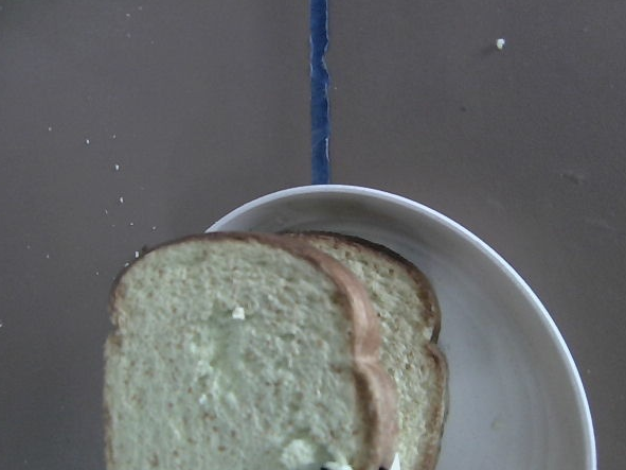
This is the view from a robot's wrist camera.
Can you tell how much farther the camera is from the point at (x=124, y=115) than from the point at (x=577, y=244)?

The point at (x=124, y=115) is 9.3 cm farther back.

